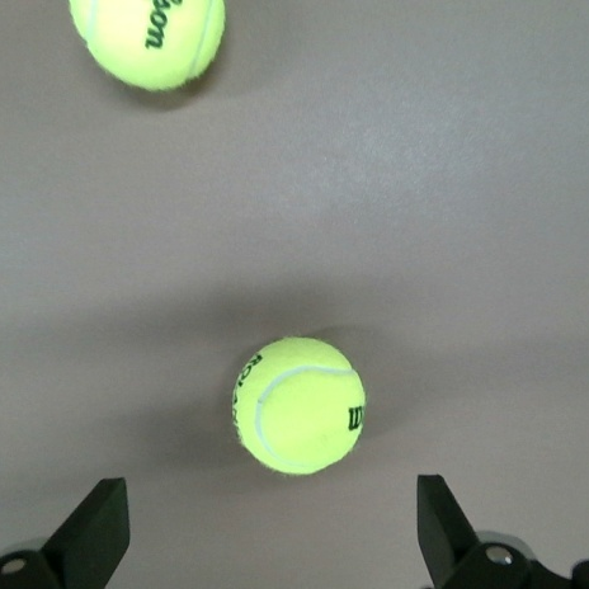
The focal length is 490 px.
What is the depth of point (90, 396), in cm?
28.3
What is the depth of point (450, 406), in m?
0.28
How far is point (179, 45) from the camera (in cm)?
21.1
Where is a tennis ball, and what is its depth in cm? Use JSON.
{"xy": [297, 400], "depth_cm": 22.7}
